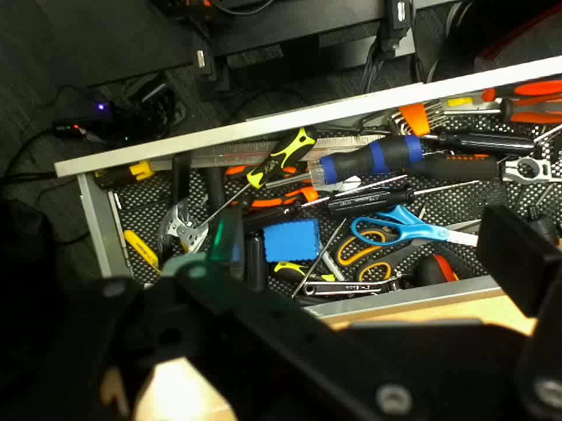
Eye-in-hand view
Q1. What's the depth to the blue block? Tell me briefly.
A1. That's 22.3 in.

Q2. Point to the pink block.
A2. I can't answer that: there isn't a pink block in the photo.

